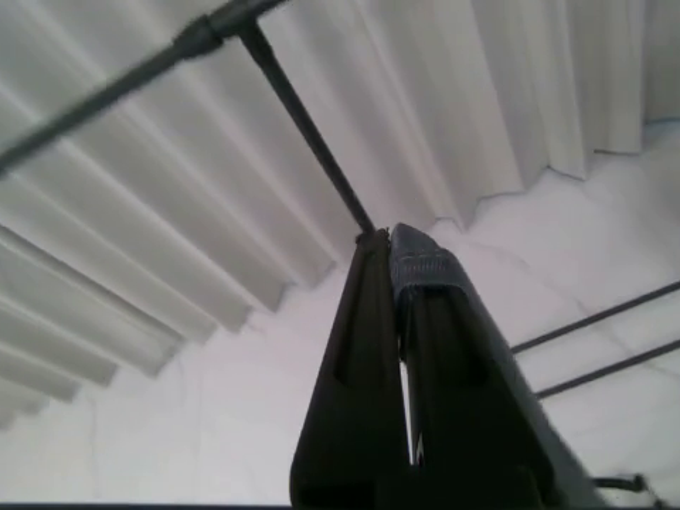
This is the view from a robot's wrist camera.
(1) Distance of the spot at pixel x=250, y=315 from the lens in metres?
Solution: Close to 1.77 m.
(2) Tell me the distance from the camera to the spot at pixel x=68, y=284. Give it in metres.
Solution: That's 1.53 m.
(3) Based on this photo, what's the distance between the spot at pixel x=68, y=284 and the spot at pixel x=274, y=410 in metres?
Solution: It's about 0.80 m.
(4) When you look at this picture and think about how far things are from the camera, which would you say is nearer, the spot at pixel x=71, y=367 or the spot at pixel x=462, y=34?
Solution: Should be the spot at pixel x=462, y=34.
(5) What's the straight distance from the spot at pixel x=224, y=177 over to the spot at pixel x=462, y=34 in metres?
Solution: The distance is about 0.74 m.
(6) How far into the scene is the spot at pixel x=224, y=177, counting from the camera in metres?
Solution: Its depth is about 1.34 m.
